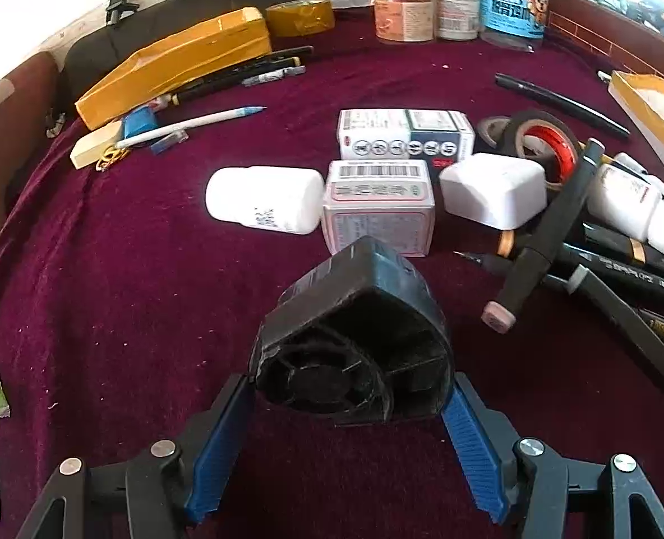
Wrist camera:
The estimated depth of point [116, 529] from the camera is 0.094 meters.
Looking through the camera, point [349, 153] is about 0.188 meters away.
The camera is separated from point [526, 96] by 0.271 meters.
When point [497, 251] and point [510, 174] are compared by camera distance, the farther is point [497, 251].
